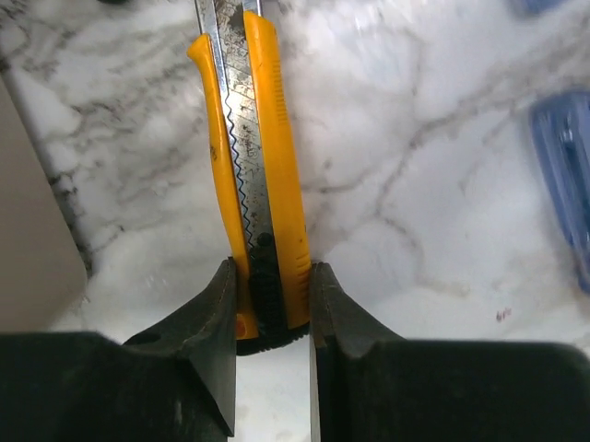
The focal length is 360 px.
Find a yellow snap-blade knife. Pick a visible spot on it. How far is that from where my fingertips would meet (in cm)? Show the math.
Where the fingertips would meet: pixel (281, 271), depth ≈ 14.9 cm
Yellow snap-blade knife: pixel (236, 57), depth ≈ 11.5 cm
Ahead = object depth - fingertip depth = 11.5 - 14.9 = -3.4 cm
Right of the fingertips ≈ -1.3 cm
Down from the fingertips ≈ -7.2 cm
Distance = √(ahead² + right² + down²) = √((-3.4)² + (-1.3)² + (-7.2)²) = 8.1 cm
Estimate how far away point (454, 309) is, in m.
0.160
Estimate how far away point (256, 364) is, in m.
0.173
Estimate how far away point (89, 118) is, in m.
0.134
